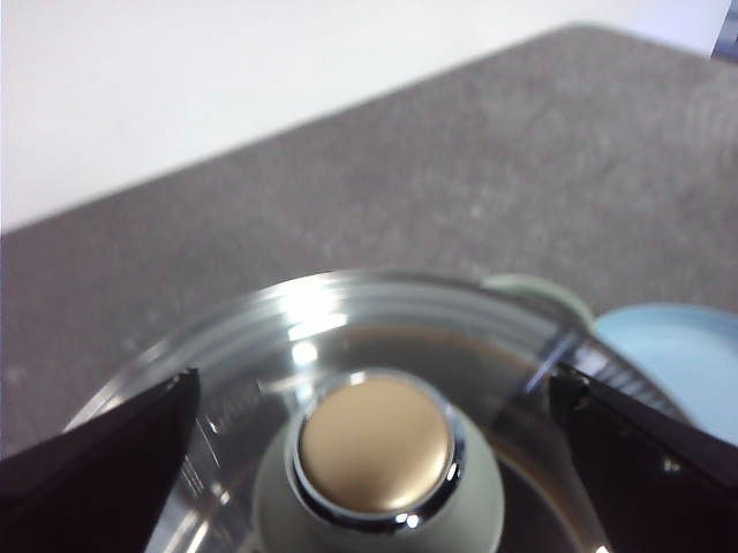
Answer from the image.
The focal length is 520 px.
From where the picture was taken, the spot at pixel 53,425 is about 364mm away.
The distance between the lens and the spot at pixel 246,130 is 635mm.
When the spot at pixel 601,504 and the spot at pixel 427,57 are compared by camera distance, the farther is the spot at pixel 427,57.
The camera is separated from the spot at pixel 381,468 by 132mm.
The distance between the camera and the spot at pixel 580,110 comes out to 664mm.
